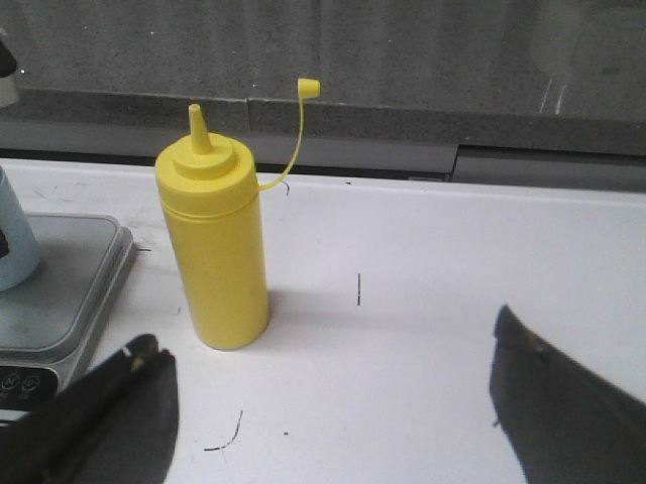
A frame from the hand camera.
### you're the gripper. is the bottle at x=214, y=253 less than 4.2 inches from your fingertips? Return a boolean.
false

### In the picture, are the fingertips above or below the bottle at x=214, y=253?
below

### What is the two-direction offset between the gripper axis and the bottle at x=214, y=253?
left 2.8 inches, down 2.2 inches

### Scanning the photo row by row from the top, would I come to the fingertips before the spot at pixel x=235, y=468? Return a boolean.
true

